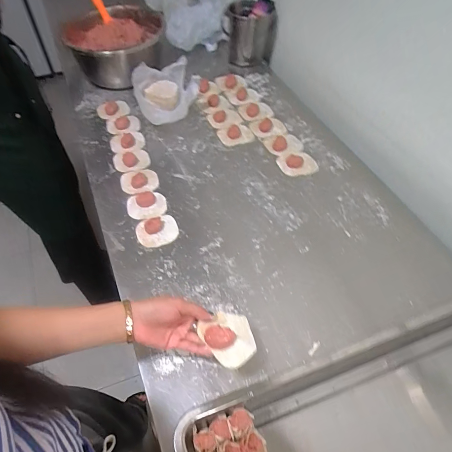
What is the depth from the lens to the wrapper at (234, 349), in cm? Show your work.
Edge pixels: (215, 313), (242, 366)
True span across the line of sight: about 8.0 cm
Span in pixels = sqrt((242 - 215)^2 + (366 - 313)^2) = 59 px
Focal length: about 320 px
Depth = focal length * true span / span in pixels = 320 * 8.0 / 59 = 43.4 cm
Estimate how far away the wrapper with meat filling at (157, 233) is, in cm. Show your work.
Edge pixels: (136, 238), (178, 226)
True span across the line of sight: about 8.6 cm
Span in pixels = sqrt((178 - 136)^2 + (238 - 226)^2) = 44 px
Depth = focal length * true span / span in pixels = 320 * 8.6 / 44 = 62.5 cm
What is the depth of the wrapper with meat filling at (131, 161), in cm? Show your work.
Edge pixels: (113, 164), (150, 157)
True span across the line of sight: about 8.9 cm
Span in pixels = sqrt((150 - 113)^2 + (164 - 157)^2) = 38 px
Depth = focal length * true span / span in pixels = 320 * 8.9 / 38 = 74.9 cm
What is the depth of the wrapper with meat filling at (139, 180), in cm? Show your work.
Edge pixels: (120, 185), (158, 178)
True span across the line of sight: about 8.8 cm
Span in pixels = sqrt((158 - 120)^2 + (185 - 178)^2) = 39 px
Depth = focal length * true span / span in pixels = 320 * 8.8 / 39 = 72.2 cm
